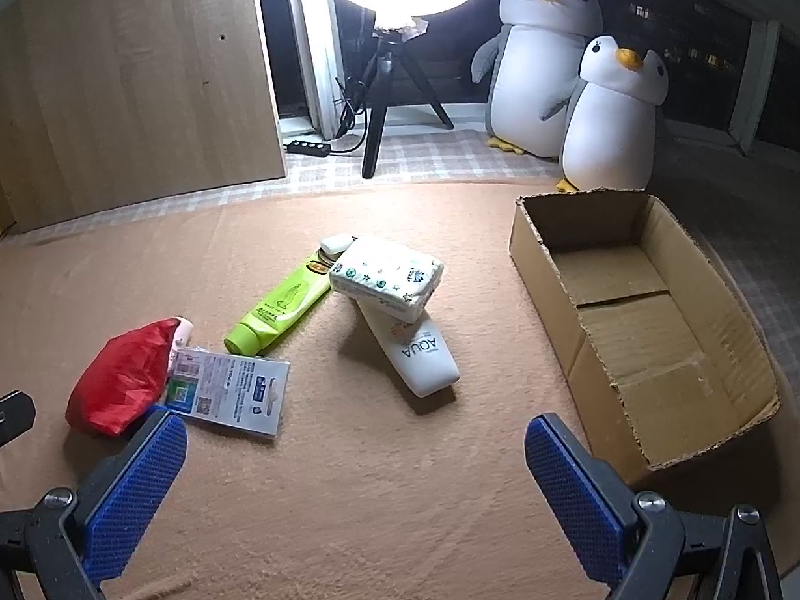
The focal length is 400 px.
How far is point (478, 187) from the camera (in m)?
0.455
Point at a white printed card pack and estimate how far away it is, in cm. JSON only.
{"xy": [232, 387], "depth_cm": 29.4}
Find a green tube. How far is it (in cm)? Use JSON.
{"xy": [284, 306], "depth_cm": 34.7}
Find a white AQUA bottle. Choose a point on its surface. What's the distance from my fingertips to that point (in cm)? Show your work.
Where the fingertips would meet: at (356, 409), depth ≈ 12.9 cm
White AQUA bottle: at (421, 358), depth ≈ 28.2 cm
Forward = object depth − fingertip depth = 28.2 − 12.9 = 15.3 cm
Right of the fingertips ≈ 4.7 cm
Down from the fingertips ≈ 0.6 cm
Distance = √(forward² + right² + down²) = √(15.3² + 4.7² + 0.6²) = 16.0 cm
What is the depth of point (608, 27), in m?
0.352
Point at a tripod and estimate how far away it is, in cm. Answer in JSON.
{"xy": [392, 62], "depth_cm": 44.2}
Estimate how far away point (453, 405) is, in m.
0.280
